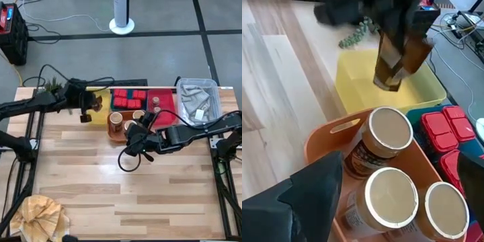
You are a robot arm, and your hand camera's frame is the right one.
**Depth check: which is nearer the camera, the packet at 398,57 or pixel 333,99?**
The packet at 398,57, it seems.

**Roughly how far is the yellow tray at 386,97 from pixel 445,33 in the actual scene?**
About 266.7 cm apart.

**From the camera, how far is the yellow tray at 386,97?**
Somewhere near 44.2 cm.

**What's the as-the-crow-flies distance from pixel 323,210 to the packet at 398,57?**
~27.7 cm

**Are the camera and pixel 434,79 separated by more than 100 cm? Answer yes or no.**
No

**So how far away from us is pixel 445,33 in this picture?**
Looks like 267.2 cm.

